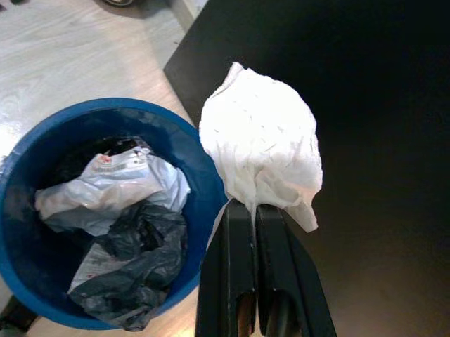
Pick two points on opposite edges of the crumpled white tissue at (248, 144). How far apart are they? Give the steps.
Real size ~ 5.0 cm
Edges: (200, 140), (319, 151)
Size in the image = sqrt((319 - 200)**2 + (151 - 140)**2) = 120 px
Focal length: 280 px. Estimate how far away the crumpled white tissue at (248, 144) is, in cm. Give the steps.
Depth = focal length * real size / size in the image = 280 * 5.0 / 120 = 11.7 cm
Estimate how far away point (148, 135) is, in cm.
50.2
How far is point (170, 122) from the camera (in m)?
0.425
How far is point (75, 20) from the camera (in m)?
0.624
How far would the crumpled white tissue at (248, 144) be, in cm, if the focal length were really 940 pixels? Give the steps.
Depth = focal length * real size / size in the image = 940 * 5.0 / 120 = 39.2 cm
